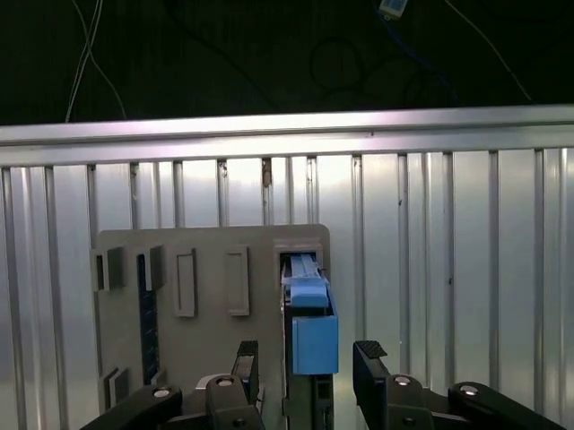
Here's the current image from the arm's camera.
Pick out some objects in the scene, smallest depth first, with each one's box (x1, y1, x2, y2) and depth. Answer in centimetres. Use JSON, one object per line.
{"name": "blue plastic block", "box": [283, 254, 329, 308], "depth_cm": 15.8}
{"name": "blue plastic block", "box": [292, 315, 338, 375], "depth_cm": 16.0}
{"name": "gray plastic board", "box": [92, 225, 329, 429], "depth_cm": 31.3}

